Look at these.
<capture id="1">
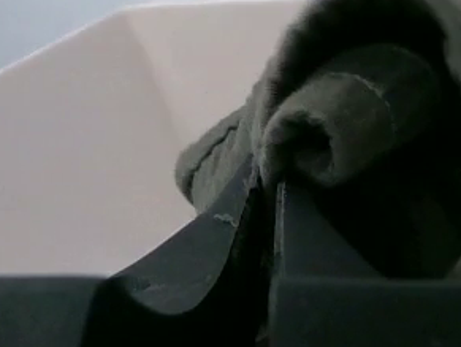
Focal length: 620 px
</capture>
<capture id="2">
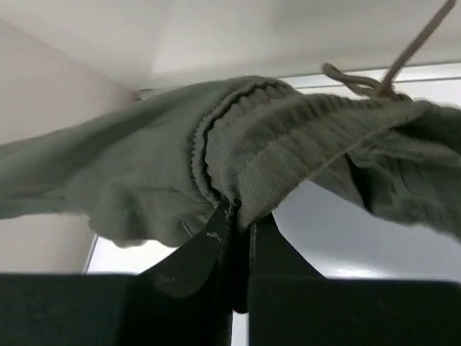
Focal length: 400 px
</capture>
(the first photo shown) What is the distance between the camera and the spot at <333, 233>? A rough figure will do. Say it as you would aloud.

ten centimetres

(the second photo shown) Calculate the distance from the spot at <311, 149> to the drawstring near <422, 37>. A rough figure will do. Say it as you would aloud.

forty-one centimetres

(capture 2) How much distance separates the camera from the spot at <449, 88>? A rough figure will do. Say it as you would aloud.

forty-eight centimetres

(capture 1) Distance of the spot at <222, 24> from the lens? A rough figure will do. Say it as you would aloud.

seventy-five centimetres

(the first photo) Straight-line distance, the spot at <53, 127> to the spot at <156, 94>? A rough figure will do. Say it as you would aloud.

sixteen centimetres

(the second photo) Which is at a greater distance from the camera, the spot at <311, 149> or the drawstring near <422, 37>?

the drawstring near <422, 37>

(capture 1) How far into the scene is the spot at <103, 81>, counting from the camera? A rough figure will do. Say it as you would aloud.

eighty-eight centimetres

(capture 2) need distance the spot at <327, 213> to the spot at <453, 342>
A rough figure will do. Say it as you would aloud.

fifty-two centimetres

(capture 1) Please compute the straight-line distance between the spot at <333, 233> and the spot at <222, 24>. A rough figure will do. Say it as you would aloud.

sixty-eight centimetres

